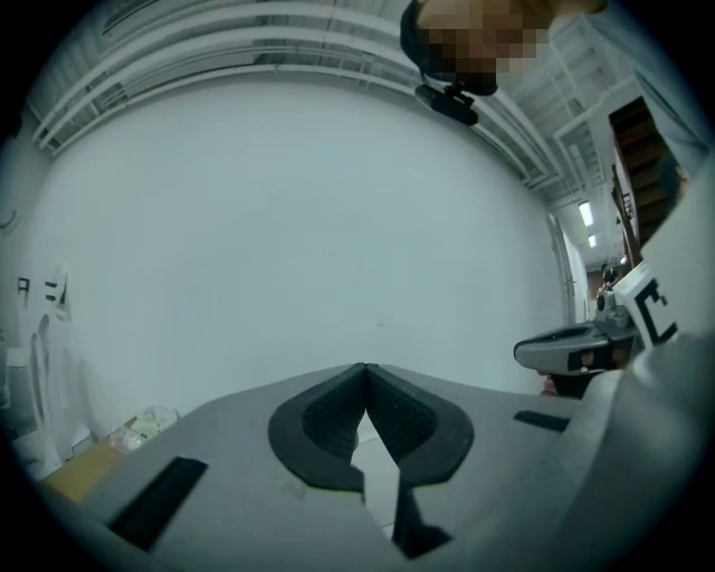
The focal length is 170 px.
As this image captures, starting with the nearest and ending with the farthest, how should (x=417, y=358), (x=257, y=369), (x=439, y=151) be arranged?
(x=257, y=369) → (x=417, y=358) → (x=439, y=151)

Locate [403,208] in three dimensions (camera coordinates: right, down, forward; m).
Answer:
(0.196, -0.323, 0.673)

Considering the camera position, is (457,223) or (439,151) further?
(439,151)

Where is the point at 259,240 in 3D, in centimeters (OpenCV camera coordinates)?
(-31.6, -13.8, 48.9)

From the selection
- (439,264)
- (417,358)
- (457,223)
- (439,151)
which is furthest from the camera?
(439,151)

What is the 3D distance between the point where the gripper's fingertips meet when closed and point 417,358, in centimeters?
56.3

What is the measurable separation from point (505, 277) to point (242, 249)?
131.8cm

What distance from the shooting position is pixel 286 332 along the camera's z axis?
47.4cm

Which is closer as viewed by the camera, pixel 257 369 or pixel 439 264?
pixel 257 369

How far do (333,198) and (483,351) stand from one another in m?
0.97

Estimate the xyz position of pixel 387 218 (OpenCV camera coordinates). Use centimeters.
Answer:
(11.5, -25.9, 63.9)

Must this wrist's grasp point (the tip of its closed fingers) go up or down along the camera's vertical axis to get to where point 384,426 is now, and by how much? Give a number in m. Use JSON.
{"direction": "down", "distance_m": 0.033}

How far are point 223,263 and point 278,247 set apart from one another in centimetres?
18.4

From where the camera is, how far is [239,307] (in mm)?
444

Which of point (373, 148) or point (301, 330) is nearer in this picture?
point (301, 330)

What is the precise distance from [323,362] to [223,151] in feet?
3.00

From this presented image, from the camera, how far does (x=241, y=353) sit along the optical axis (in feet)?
1.40

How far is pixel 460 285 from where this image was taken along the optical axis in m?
0.70

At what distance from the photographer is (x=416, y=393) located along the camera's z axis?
0.07 m

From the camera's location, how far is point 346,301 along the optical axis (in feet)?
1.78

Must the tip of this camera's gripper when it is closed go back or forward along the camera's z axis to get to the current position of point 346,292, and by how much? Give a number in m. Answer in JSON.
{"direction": "forward", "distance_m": 0.436}

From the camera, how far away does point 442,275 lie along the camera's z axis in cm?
67.5

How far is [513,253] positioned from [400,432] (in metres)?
1.39

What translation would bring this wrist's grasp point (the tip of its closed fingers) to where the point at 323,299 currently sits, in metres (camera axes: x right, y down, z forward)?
(-0.117, -0.002, 0.410)

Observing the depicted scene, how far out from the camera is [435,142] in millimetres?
868

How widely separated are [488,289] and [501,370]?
1.557 feet

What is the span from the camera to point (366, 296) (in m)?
0.56
